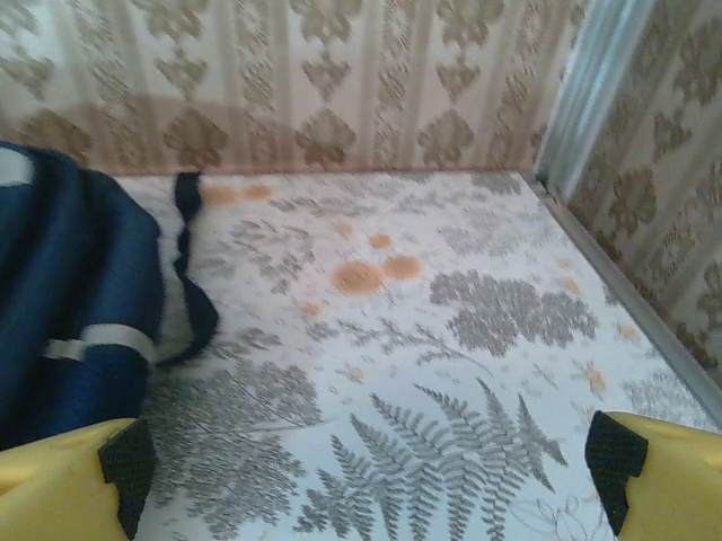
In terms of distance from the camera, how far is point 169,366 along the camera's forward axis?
0.940 ft

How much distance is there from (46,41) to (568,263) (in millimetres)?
519

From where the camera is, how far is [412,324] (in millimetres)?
330

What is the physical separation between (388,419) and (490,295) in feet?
0.469

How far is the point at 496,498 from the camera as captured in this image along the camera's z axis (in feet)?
0.777

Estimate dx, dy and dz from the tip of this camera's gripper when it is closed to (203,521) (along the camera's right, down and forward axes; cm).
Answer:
(-8.2, 9.1, 12.6)

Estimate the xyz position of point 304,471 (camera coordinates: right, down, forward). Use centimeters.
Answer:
(-3.3, 11.1, 24.1)

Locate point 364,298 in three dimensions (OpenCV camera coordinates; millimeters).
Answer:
(0, 22, 346)

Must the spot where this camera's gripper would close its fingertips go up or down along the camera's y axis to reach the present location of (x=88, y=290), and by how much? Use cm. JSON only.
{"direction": "up", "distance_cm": 2.5}

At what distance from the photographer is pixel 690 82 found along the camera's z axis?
1.219 ft

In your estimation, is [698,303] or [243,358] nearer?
[243,358]

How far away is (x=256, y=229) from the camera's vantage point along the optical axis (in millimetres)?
405

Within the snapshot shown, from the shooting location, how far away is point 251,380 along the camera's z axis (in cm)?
28.4

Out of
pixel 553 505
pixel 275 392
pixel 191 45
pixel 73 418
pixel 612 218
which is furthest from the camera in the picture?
pixel 612 218

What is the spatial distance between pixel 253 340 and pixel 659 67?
0.434 meters

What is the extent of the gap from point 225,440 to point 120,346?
0.088 m

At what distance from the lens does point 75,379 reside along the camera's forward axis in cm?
18.7

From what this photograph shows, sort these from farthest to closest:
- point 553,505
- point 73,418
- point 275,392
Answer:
point 275,392
point 553,505
point 73,418

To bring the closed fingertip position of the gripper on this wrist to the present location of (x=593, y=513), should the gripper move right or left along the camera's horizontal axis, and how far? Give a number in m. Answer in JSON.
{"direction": "right", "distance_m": 0.122}

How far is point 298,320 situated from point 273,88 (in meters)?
0.266

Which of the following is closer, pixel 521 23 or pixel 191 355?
pixel 191 355

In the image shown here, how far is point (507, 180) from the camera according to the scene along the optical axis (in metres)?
0.504

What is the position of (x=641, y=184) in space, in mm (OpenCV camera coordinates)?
(274, -85, 432)

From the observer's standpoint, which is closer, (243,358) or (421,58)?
(243,358)

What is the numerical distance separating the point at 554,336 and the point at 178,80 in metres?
0.421

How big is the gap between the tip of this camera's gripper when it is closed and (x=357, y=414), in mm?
185

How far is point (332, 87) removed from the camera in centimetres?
46.4
